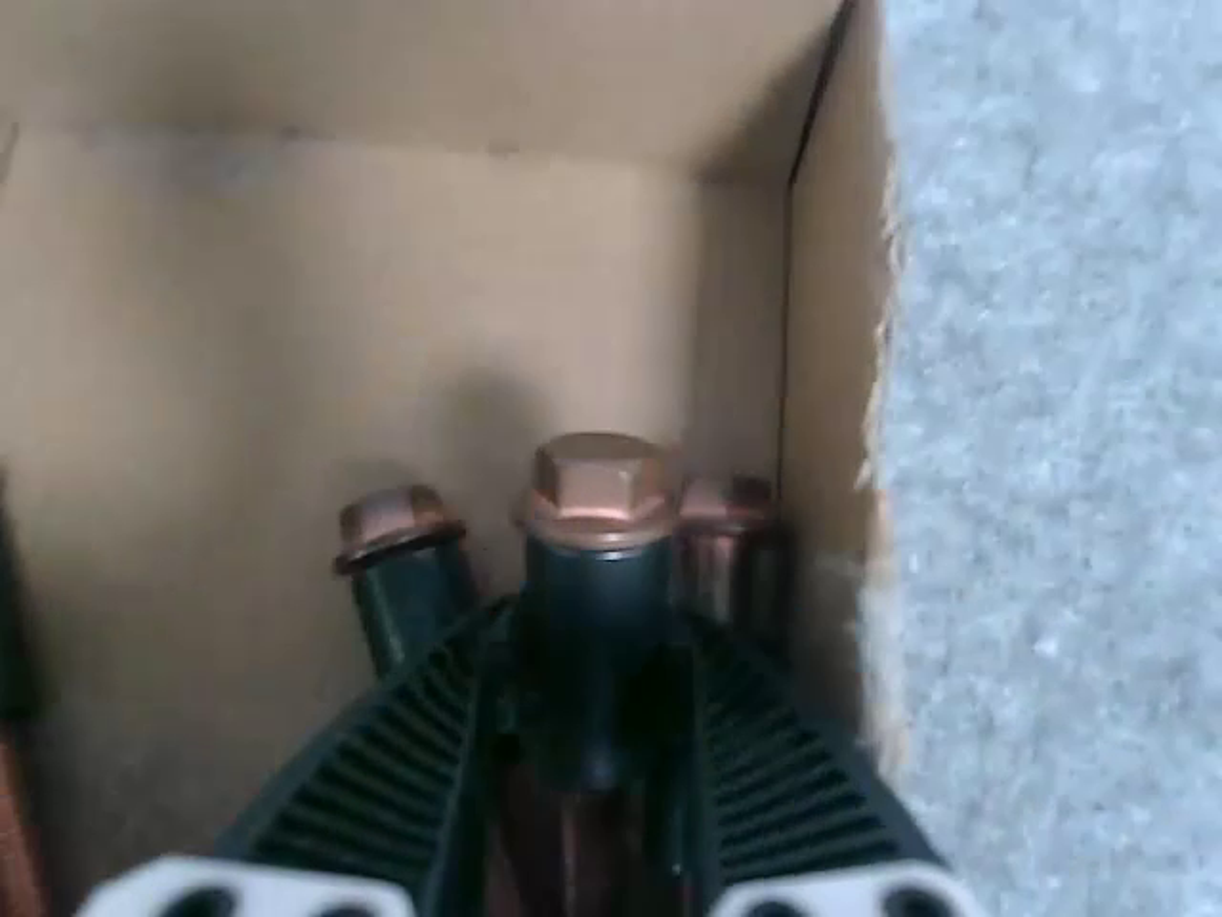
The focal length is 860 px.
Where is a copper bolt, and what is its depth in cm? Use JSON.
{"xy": [600, 495], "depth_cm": 10.5}
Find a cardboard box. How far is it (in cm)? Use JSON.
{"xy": [333, 249], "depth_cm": 16.4}
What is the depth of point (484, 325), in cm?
16.0
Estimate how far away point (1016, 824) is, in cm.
13.7
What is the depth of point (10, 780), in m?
0.129
